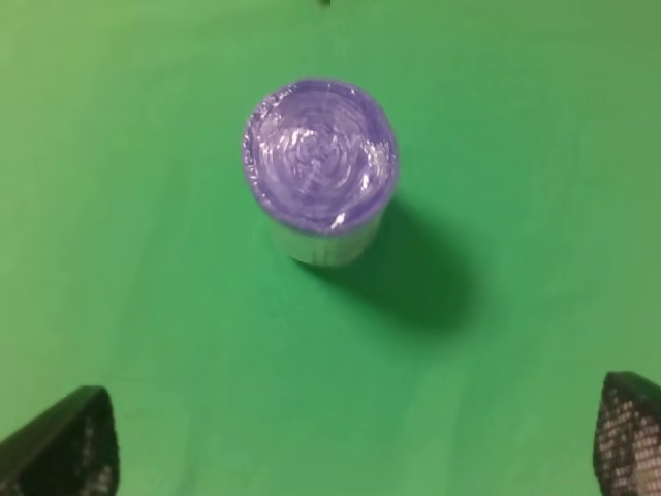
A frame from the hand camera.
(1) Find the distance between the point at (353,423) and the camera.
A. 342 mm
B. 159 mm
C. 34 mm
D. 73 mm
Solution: A
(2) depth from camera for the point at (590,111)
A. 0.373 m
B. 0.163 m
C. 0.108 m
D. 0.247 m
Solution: A
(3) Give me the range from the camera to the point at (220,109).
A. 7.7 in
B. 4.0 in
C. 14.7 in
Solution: C
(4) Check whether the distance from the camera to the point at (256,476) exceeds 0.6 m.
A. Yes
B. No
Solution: B
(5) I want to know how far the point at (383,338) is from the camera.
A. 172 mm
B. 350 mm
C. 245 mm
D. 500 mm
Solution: B
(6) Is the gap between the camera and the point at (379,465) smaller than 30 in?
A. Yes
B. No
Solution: A
